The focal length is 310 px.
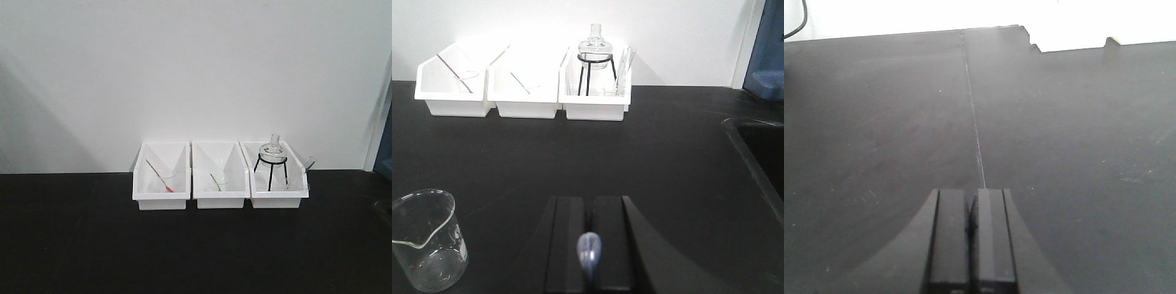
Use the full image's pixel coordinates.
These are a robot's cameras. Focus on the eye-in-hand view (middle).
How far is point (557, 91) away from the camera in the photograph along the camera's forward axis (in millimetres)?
658

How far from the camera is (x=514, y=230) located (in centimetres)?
43.2

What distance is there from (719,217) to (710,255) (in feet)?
0.243

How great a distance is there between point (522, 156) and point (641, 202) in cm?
24.1

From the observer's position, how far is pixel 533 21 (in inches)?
30.78

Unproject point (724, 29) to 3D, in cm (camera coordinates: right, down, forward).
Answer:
(34.1, -29.6, 76.3)

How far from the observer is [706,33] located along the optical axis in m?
0.772

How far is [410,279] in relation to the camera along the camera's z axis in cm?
34.7

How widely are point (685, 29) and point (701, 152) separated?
1.167 feet

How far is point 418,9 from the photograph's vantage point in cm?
78.2

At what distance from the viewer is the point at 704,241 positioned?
0.417m

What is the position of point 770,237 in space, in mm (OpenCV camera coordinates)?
(248, 122, 423)

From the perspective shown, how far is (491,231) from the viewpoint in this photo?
0.431m

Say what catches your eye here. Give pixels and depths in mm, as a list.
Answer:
- tube (626, 66): 665 mm

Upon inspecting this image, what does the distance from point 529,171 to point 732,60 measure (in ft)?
2.021

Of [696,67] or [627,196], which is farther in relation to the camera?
[696,67]

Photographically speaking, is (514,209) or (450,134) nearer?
(514,209)

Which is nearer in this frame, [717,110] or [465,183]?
[465,183]
